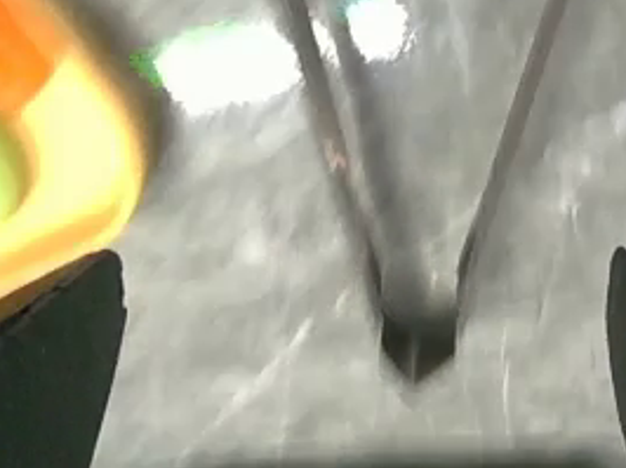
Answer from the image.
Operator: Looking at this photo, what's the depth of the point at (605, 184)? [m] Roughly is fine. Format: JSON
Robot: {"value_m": 0.23}
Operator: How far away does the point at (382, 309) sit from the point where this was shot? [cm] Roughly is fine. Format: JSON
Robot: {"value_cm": 26}
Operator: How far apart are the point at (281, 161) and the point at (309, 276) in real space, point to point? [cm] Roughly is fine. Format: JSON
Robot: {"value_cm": 4}
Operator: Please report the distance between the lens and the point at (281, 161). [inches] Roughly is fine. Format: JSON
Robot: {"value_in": 9}
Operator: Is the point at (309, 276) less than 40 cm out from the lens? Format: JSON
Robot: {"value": true}
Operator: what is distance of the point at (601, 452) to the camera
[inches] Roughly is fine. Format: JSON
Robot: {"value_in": 11}
